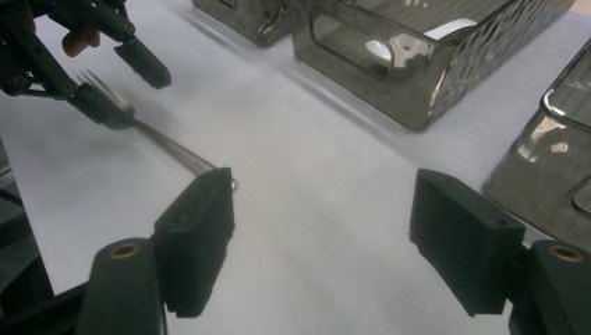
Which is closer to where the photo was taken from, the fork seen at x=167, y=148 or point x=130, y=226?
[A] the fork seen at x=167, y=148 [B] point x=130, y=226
B
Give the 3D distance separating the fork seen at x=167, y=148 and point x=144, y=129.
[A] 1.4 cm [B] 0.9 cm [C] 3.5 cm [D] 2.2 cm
C
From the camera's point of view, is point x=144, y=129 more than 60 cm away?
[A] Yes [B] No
B
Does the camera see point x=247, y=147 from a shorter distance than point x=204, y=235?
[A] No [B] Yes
A
